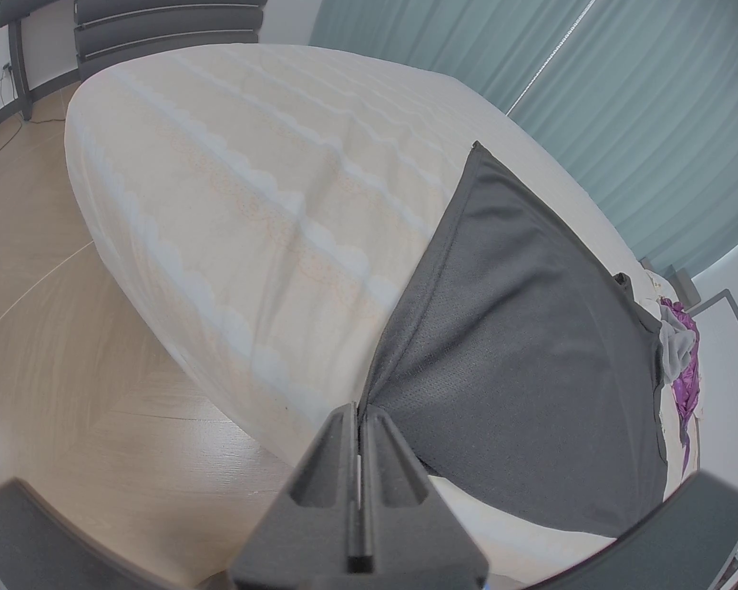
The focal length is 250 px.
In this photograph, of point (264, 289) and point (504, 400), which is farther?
point (504, 400)

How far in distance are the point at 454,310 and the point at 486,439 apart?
0.081 metres

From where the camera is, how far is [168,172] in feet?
0.402

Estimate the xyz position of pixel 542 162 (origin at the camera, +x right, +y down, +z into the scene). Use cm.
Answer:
(55.5, -41.4, 62.8)

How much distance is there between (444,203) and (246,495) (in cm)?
56.4

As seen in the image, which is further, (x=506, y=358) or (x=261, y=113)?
(x=261, y=113)

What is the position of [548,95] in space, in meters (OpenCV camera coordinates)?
(1.047, -1.128, 0.971)

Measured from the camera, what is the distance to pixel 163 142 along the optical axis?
0.129 meters

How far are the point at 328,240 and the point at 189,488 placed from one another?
20.42 inches

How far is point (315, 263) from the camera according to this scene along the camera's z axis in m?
0.136

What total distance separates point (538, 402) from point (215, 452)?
509 millimetres

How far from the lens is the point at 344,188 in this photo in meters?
0.173

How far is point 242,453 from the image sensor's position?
15.34 inches

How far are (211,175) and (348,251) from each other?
105mm

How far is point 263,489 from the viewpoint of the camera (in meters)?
0.372

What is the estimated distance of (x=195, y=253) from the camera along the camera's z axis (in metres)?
0.115

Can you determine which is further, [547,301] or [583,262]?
[583,262]

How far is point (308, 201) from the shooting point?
15.2cm

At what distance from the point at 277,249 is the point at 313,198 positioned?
0.049 m

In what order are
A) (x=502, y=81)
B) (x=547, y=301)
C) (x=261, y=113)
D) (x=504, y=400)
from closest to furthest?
(x=504, y=400) → (x=261, y=113) → (x=547, y=301) → (x=502, y=81)

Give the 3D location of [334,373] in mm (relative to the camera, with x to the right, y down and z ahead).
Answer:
(-17, 38, 118)

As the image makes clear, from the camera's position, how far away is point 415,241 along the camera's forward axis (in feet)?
0.584

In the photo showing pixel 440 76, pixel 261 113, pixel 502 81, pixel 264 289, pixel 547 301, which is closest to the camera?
pixel 264 289
